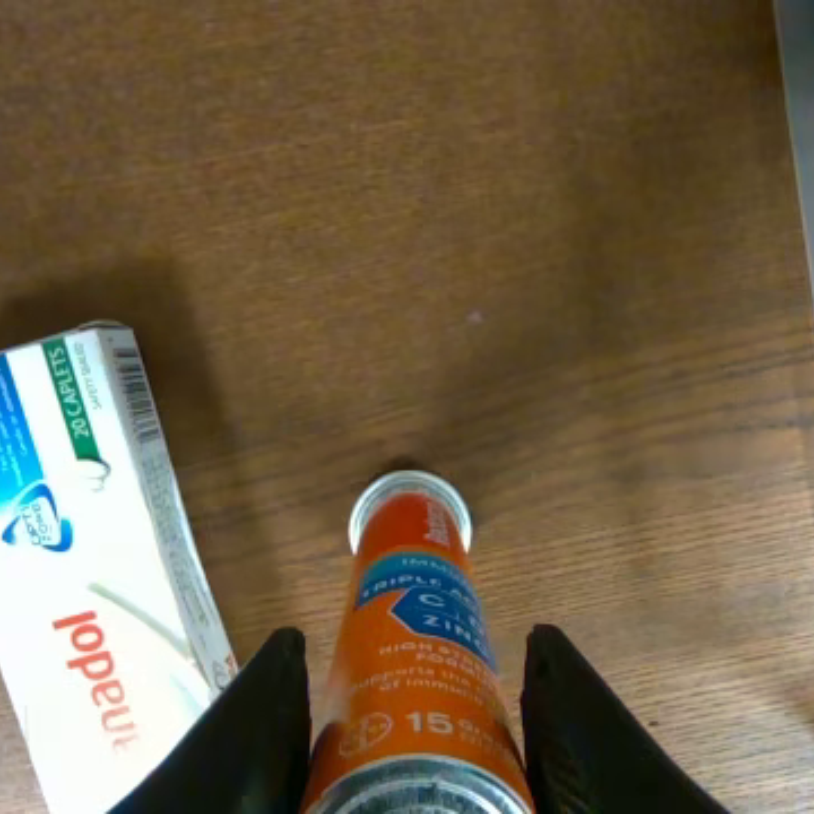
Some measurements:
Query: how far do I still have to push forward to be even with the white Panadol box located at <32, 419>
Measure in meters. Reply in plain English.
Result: Looks like 0.09 metres.
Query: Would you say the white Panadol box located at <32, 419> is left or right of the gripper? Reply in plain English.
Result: Easy: left.
